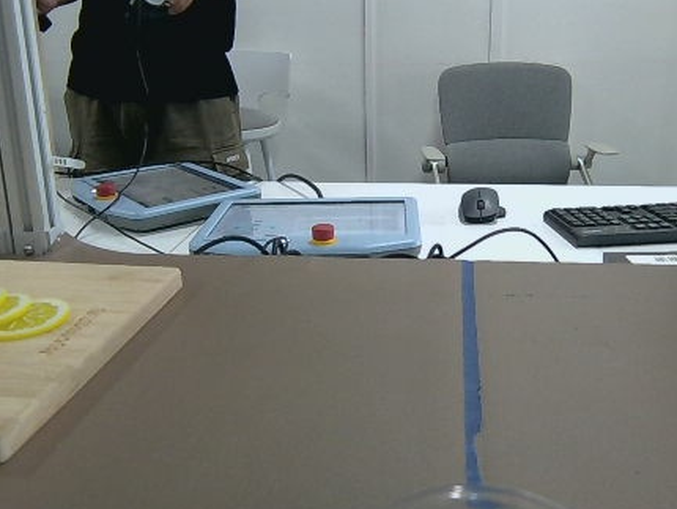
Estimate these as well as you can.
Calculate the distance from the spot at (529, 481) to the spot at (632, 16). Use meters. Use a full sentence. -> The actual distance between the spot at (529, 481) and the spot at (632, 16) is close to 2.32 m.
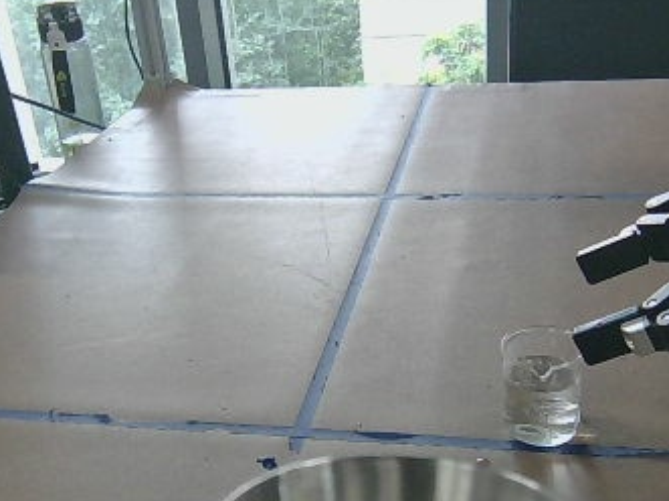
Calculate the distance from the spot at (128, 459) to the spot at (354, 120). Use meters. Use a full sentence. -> The actual distance between the spot at (128, 459) and the spot at (354, 120) is close to 0.69 m.
